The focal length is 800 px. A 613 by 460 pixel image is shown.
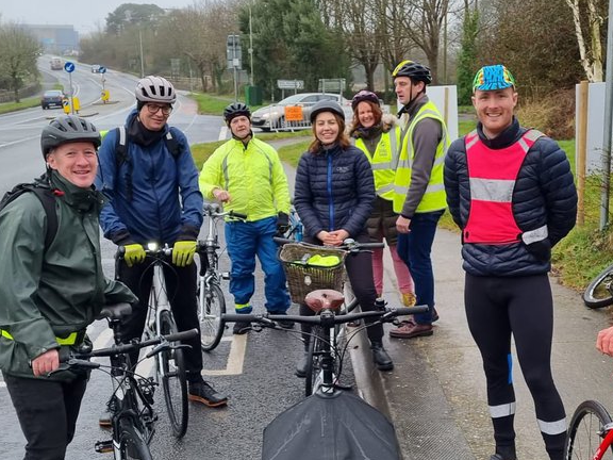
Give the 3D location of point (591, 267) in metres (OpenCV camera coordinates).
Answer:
(2.97, 0.39, 8.14)

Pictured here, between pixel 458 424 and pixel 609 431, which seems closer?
pixel 609 431

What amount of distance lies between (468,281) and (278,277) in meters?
3.18

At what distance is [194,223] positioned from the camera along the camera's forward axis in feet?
18.0

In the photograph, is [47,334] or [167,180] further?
[167,180]

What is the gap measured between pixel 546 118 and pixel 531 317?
18208 mm

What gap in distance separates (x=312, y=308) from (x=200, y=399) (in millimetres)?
2052

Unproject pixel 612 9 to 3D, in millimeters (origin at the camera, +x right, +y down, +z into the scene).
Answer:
(2923, -2107, 7534)

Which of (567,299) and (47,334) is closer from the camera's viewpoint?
(47,334)

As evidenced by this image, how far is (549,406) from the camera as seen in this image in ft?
12.5

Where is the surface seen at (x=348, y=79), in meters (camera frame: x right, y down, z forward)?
(2.82, -9.87, 52.90)

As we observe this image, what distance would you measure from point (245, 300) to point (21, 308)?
398 centimetres

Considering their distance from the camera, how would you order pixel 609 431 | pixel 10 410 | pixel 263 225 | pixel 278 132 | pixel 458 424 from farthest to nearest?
pixel 278 132
pixel 263 225
pixel 10 410
pixel 458 424
pixel 609 431

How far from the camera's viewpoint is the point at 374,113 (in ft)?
22.5

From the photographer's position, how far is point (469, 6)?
41683 mm

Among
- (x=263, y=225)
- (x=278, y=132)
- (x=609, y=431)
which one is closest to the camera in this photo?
(x=609, y=431)

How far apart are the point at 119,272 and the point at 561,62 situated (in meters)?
20.0

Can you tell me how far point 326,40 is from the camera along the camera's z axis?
4976 cm

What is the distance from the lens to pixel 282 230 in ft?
23.5

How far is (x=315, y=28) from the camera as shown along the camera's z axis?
162ft

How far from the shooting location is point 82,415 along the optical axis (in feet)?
18.9

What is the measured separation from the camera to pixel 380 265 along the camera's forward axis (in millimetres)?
6510

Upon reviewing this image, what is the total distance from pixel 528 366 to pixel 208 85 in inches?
3094
